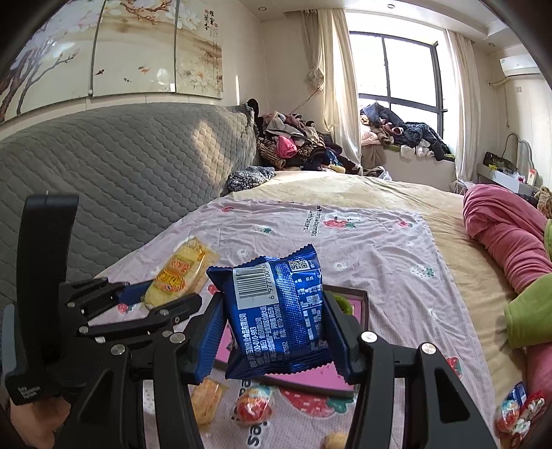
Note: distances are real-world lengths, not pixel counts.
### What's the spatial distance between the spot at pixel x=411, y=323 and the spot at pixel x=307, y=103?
roughly 8 ft

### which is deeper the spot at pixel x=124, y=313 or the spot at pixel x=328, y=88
It would be the spot at pixel x=328, y=88.

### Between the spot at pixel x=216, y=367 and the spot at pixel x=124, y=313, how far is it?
roughly 1 ft

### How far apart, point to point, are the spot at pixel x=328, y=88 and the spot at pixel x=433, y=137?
I'd say 5 ft.

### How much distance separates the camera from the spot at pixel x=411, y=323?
1 ft.

